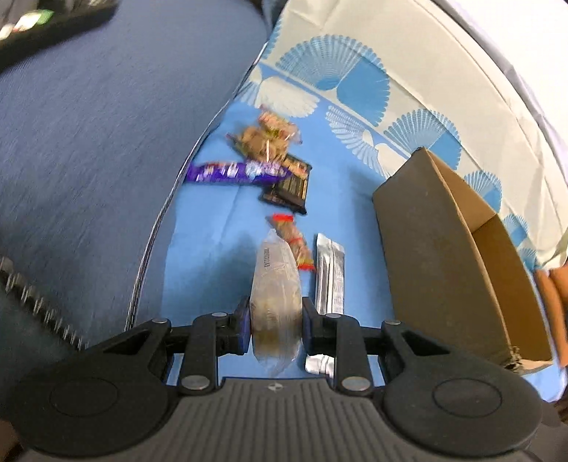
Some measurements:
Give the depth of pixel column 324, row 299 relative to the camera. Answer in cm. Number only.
26.7
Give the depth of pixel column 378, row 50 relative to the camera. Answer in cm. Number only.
49.9
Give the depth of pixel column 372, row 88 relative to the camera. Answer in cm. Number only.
55.7
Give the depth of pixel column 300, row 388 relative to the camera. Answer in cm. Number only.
5.6
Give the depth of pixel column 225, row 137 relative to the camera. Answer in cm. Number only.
36.9
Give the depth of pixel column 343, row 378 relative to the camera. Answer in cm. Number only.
6.1
